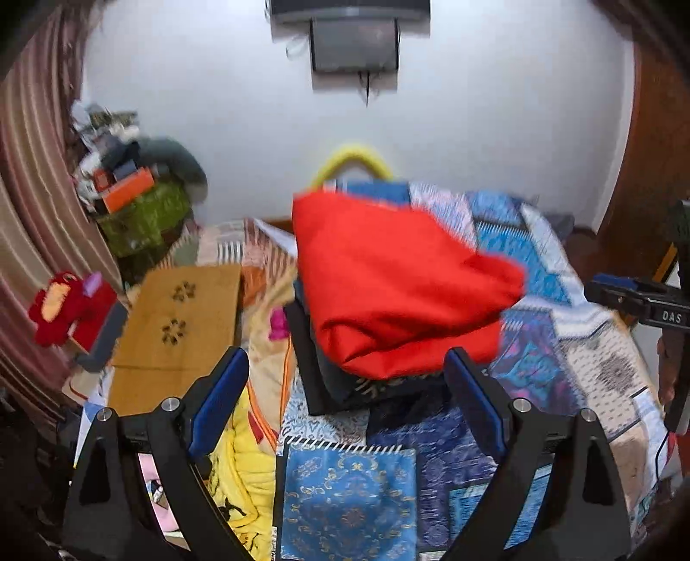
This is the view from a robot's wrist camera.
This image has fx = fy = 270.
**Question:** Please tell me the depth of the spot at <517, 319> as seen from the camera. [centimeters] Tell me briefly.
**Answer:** The depth of the spot at <517, 319> is 41.5 cm.

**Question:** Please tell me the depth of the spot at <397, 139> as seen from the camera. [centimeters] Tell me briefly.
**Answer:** The depth of the spot at <397, 139> is 124.2 cm.

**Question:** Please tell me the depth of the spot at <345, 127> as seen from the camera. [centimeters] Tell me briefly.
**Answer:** The depth of the spot at <345, 127> is 119.7 cm.

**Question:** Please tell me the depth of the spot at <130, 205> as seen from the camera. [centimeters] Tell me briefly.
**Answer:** The depth of the spot at <130, 205> is 90.1 cm.

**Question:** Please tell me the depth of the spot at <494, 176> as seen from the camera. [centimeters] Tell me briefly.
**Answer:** The depth of the spot at <494, 176> is 136.2 cm.

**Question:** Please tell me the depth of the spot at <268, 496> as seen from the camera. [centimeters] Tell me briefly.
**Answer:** The depth of the spot at <268, 496> is 26.0 cm.

